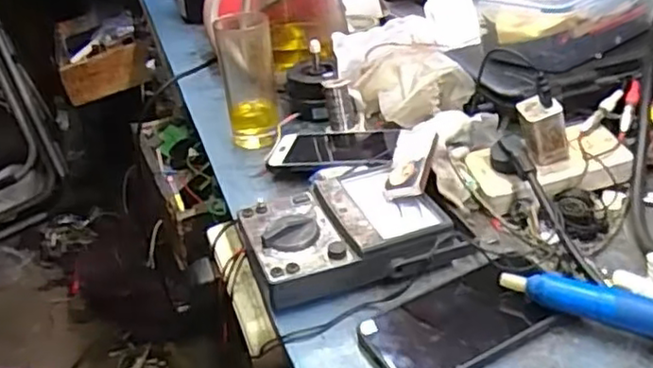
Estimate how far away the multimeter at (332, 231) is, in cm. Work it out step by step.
Endpoints: (254, 272), (435, 202)
Physical size ≈ 17.3 cm
Size in pixels = √((435 - 254)² + (272 - 202)²) = 194 px
Focal length ≈ 660 px
Distance from the camera = focal length · physical size / size in pixels = 660 · 17.3 / 194 = 58.9 cm
